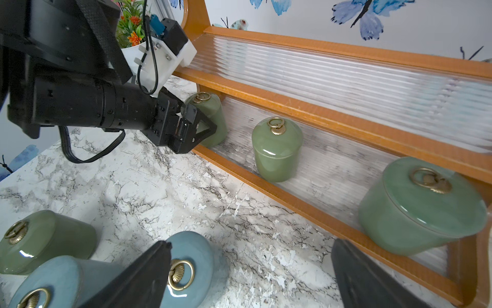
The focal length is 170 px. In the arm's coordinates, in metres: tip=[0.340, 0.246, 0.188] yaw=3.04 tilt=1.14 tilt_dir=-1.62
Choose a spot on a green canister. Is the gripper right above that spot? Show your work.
Green canister: at (277, 134)
Where the gripper would land: (267, 281)
Error right in the image ≈ 0.028 m
Error up in the image ≈ 0.149 m
Image right, in the arm's axes = (cos(yaw), sin(yaw)) = (cos(3.04), sin(3.04)) = (-0.995, 0.101)
Image up, in the arm's axes = (-sin(yaw), cos(yaw)) = (-0.101, -0.995)
Move = error right * image right + error up * image up = 0.028 * (-0.995, 0.101) + 0.149 * (-0.101, -0.995) = (-0.043, -0.145) m
Target = tip + move = (0.340, 0.246) + (-0.043, -0.145) = (0.297, 0.101) m
Length of the move = sqrt((-0.043)^2 + (-0.145)^2) = 0.151 m
Lined up (within 0.02 m)? 0.151 >= 0.02, so no
